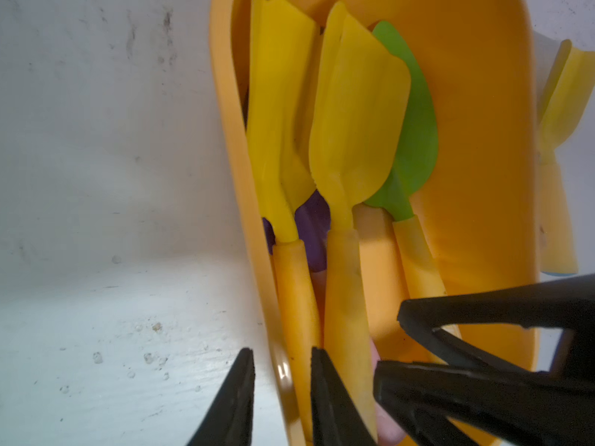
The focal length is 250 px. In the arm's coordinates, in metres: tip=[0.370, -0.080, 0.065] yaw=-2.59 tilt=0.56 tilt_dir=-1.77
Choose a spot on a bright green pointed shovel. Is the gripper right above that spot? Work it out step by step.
Bright green pointed shovel: at (417, 147)
Where the gripper would land: (288, 361)
Offset right in the picture ≈ 0.109 m
Offset up in the picture ≈ 0.090 m
Picture right, in the arm's axes = (cos(yaw), sin(yaw)) = (cos(-2.59), sin(-2.59)) = (-0.852, -0.524)
Picture up, in the arm's axes = (-sin(yaw), cos(yaw)) = (0.524, -0.852)
Move = offset right × picture right + offset up × picture up = 0.109 × (-0.852, -0.524) + 0.090 × (0.524, -0.852) = (-0.046, -0.134) m
Goal = tip + move = (0.370, -0.080) + (-0.046, -0.134) = (0.324, -0.214) m
Distance to move = √((-0.046)² + (-0.134)²) = 0.142 m
Lined up (within 0.02 m)? 0.142 ≥ 0.02, so no
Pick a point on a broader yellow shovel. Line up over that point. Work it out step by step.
Broader yellow shovel: at (363, 81)
Where the gripper would land: (288, 361)
Offset right in the picture ≈ 0.056 m
Offset up in the picture ≈ 0.117 m
Picture right, in the arm's axes = (cos(yaw), sin(yaw)) = (cos(-2.59), sin(-2.59)) = (-0.852, -0.524)
Picture up, in the arm's axes = (-sin(yaw), cos(yaw)) = (0.524, -0.852)
Move = offset right × picture right + offset up × picture up = 0.056 × (-0.852, -0.524) + 0.117 × (0.524, -0.852) = (0.014, -0.129) m
Goal = tip + move = (0.370, -0.080) + (0.014, -0.129) = (0.384, -0.209) m
Distance to move = √(0.014² + (-0.129)²) = 0.130 m
Lined up before the move (within 0.02 m)? 0.130 ≥ 0.02, so no
